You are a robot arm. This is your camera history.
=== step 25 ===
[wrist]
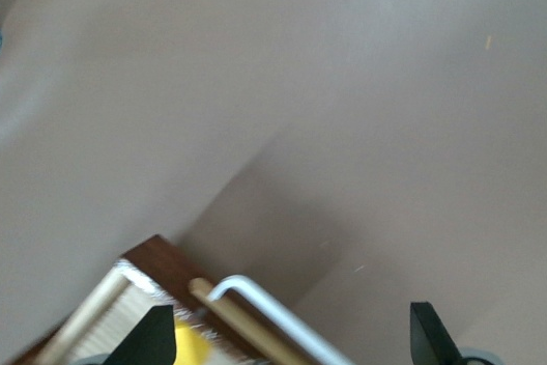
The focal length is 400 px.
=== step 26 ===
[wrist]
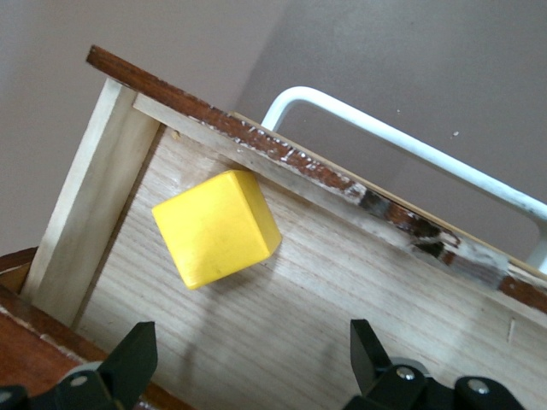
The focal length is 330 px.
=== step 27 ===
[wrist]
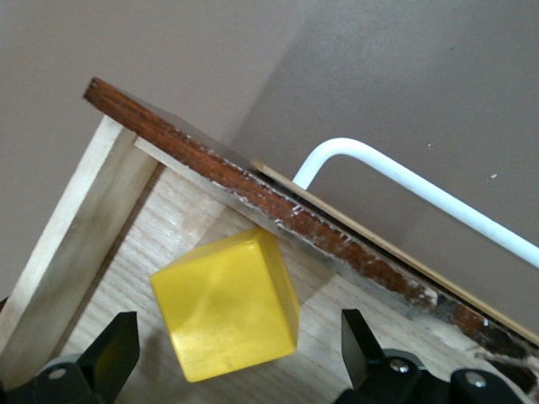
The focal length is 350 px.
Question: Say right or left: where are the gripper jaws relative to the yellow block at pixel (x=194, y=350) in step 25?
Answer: right

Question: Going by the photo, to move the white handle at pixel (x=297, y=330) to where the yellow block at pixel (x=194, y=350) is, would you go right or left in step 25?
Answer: left

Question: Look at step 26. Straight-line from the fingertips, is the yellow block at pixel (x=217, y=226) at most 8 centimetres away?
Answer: yes

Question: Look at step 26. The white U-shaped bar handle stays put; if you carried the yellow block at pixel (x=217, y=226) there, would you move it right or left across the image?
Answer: right

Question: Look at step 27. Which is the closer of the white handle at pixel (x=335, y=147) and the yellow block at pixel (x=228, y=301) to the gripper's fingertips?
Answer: the yellow block

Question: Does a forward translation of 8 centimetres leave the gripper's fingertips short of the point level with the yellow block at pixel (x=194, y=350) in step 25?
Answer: yes

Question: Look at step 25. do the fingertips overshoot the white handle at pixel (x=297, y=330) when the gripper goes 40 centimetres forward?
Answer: yes

